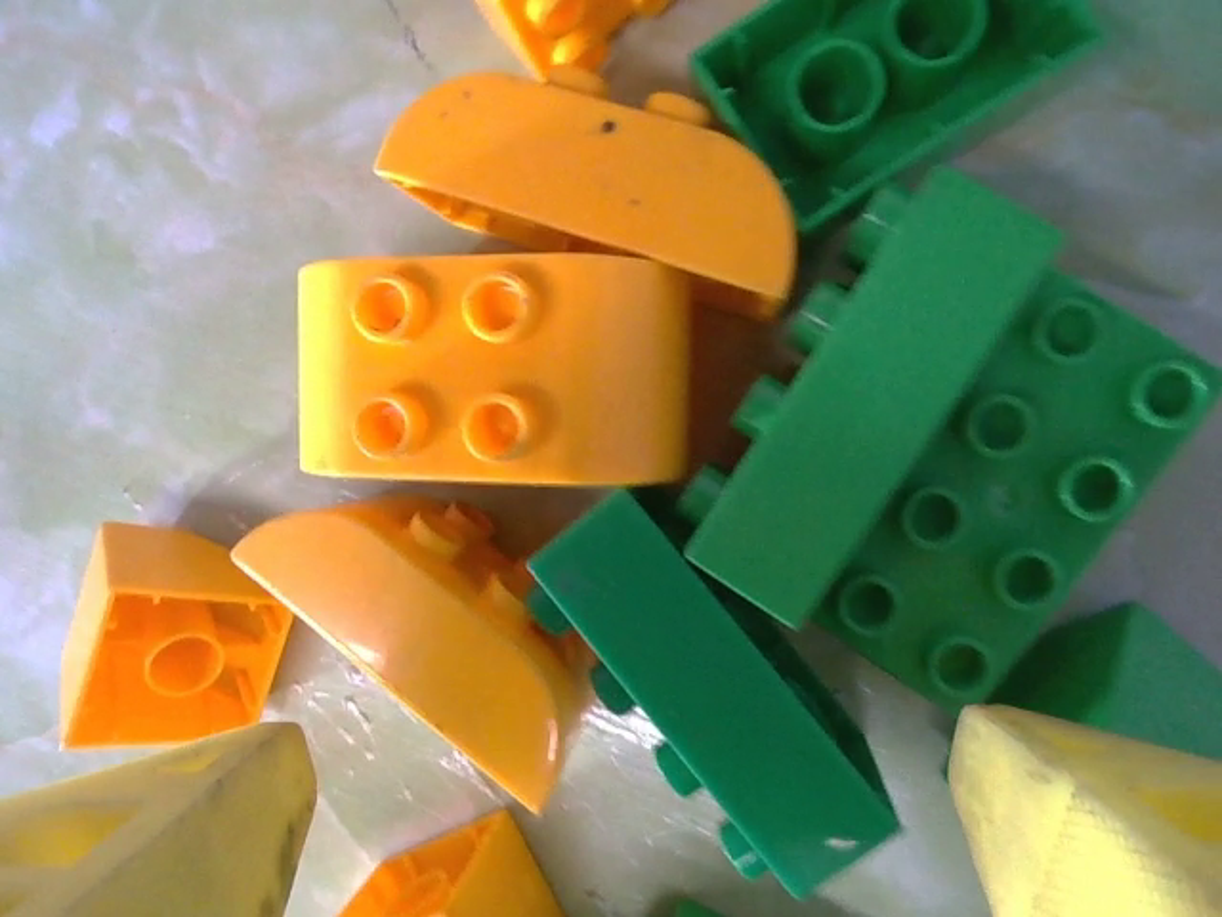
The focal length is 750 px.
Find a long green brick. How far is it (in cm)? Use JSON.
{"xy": [716, 698], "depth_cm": 10.7}
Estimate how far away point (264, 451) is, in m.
0.151
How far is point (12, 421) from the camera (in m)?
0.161
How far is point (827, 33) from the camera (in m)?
0.109
